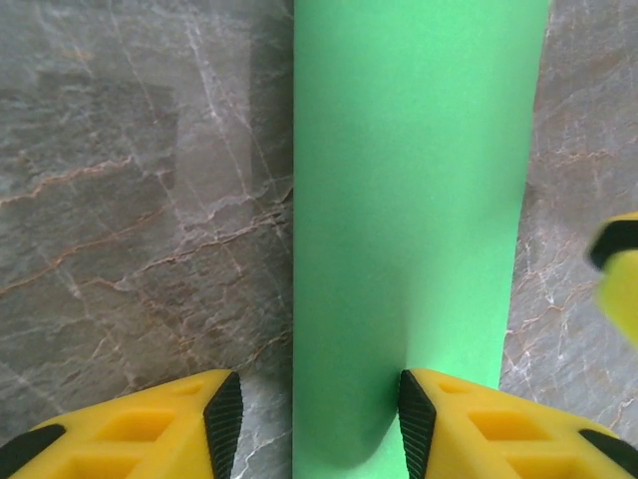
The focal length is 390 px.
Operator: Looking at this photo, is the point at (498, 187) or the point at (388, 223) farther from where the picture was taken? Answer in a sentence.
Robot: Between the point at (498, 187) and the point at (388, 223), the more distant from the lens is the point at (498, 187).
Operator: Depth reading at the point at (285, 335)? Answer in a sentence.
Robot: The point at (285, 335) lies at roughly 0.098 m from the camera.
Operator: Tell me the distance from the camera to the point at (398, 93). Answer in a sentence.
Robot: The photo places the point at (398, 93) at a depth of 0.081 m.
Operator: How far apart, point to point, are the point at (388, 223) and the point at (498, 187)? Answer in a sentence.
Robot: The point at (388, 223) and the point at (498, 187) are 0.045 m apart.
